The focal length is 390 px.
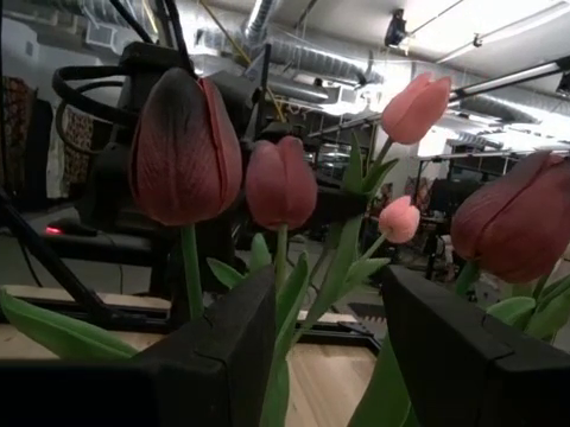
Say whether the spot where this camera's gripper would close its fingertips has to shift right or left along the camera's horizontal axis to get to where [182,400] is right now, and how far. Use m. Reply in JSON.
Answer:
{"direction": "left", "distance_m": 0.026}

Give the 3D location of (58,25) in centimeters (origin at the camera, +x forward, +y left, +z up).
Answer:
(448.3, 259.0, 215.5)

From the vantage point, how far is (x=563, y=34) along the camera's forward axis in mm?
3568

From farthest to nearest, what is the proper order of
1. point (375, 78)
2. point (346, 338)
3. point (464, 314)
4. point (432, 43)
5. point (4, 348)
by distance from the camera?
point (375, 78)
point (432, 43)
point (346, 338)
point (4, 348)
point (464, 314)

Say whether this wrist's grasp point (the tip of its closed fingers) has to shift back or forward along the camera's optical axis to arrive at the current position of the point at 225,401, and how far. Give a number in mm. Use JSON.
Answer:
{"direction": "back", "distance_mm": 45}

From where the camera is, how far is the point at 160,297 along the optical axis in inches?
35.13

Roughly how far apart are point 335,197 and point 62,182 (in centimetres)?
553.0

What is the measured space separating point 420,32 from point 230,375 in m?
4.624

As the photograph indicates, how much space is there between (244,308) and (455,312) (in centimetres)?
4.2

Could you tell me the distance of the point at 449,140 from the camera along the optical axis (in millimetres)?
5352

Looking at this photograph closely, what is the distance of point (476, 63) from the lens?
14.251ft

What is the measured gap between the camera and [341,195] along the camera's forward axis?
27.5 centimetres

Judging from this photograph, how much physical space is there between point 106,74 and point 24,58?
5.475 m

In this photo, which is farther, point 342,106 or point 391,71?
point 342,106

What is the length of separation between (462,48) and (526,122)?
5.614 feet

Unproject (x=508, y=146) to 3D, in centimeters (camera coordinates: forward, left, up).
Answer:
(522.3, -309.1, 92.5)

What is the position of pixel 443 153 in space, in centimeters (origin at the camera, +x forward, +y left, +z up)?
(530.9, -220.6, 83.2)

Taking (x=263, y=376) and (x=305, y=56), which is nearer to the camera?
(x=263, y=376)

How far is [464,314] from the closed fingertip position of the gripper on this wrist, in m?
0.041

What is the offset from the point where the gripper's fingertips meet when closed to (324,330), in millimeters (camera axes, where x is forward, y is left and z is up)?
(676, -68, -219)

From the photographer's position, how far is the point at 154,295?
919 millimetres

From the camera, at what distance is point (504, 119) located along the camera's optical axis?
16.598 feet

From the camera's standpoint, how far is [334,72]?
186.21 inches

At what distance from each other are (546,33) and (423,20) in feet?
3.810

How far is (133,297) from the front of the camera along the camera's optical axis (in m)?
0.811

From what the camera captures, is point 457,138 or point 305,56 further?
point 457,138

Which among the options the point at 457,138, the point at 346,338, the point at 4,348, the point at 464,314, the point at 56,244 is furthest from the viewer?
the point at 457,138
